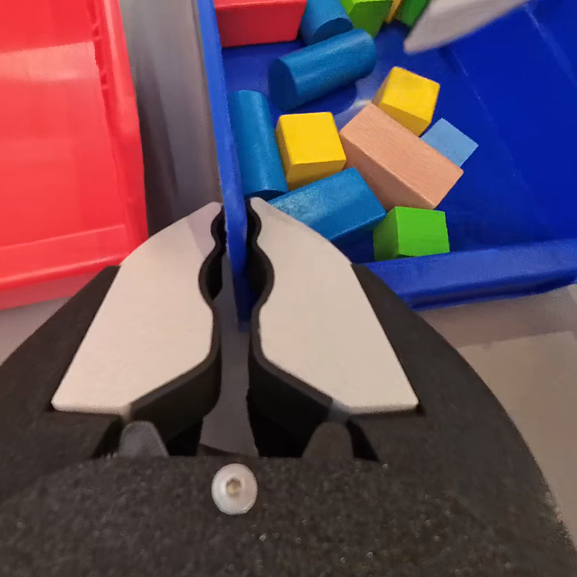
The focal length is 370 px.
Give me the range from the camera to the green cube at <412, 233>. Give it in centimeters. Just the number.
17.8
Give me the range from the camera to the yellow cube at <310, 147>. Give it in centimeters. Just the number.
17.6
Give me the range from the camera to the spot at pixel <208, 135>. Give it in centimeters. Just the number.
20.1
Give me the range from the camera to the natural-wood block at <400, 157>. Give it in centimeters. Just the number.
18.6
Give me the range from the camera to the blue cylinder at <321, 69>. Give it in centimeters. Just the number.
19.7
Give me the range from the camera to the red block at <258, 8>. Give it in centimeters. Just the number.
19.5
